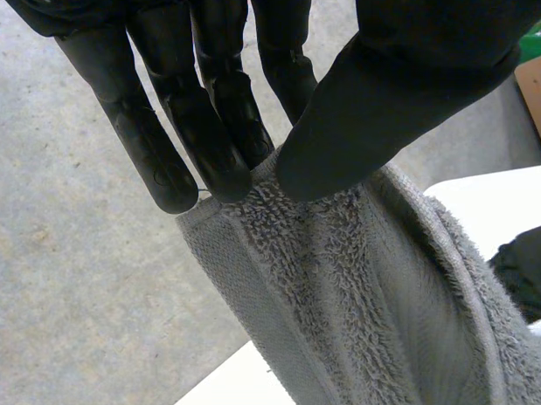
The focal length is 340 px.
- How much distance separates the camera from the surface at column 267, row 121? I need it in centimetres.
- Approximately 79.7 centimetres.
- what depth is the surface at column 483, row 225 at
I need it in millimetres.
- Approximately 643 millimetres.
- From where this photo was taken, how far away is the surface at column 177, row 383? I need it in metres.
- Approximately 0.669 metres.
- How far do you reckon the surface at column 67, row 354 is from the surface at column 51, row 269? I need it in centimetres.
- Approximately 15.5 centimetres.
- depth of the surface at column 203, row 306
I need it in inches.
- Approximately 27.7 inches.
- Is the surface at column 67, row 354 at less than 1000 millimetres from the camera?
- Yes.
